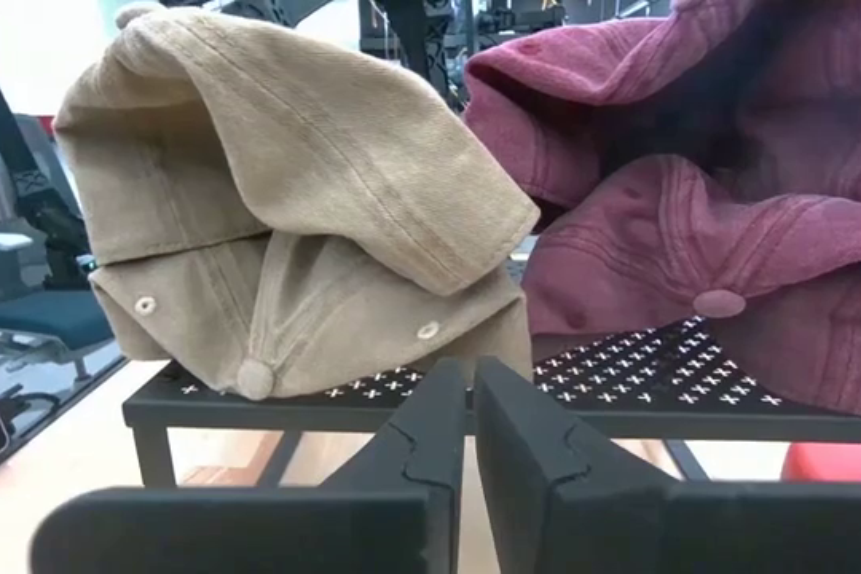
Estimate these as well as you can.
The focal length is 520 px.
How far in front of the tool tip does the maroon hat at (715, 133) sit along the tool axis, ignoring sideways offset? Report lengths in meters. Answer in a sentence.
For the fingertips to be even with the maroon hat at (715, 133), the arm must advance 0.177 meters.

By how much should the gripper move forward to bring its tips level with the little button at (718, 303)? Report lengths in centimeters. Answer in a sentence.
Along the tool axis, the little button at (718, 303) sits beyond the tool tip by 11.8 centimeters.

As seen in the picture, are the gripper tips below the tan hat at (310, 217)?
Yes.

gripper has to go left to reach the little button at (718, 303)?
No

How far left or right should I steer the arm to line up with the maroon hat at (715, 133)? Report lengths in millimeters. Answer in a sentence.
The left/right displacement of the maroon hat at (715, 133) relative to the tool tip is 137 millimeters to the right.

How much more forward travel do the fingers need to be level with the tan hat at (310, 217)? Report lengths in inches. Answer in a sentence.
Depth-wise, along the approach, the tan hat at (310, 217) lies in front of the fingers by 3.6 inches.

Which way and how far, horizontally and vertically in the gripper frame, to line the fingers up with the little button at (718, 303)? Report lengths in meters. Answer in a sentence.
The in-plane displacement from the gripper axis to the little button at (718, 303) amounts to 0.121 meters to the right and 0.031 meters down.

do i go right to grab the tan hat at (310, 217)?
No

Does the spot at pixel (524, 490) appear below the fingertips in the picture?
Yes.

